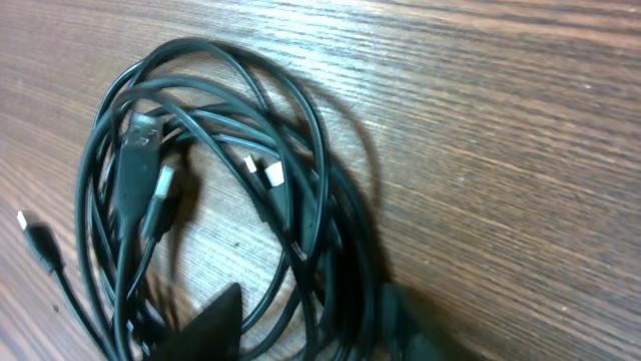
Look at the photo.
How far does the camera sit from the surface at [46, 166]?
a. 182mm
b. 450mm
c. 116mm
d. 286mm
a

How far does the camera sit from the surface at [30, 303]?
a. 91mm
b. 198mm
b

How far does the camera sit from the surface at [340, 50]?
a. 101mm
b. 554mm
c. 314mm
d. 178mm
a

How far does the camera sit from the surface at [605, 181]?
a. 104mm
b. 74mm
b

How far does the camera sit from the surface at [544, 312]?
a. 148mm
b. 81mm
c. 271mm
b

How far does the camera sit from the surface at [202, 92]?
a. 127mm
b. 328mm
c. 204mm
a

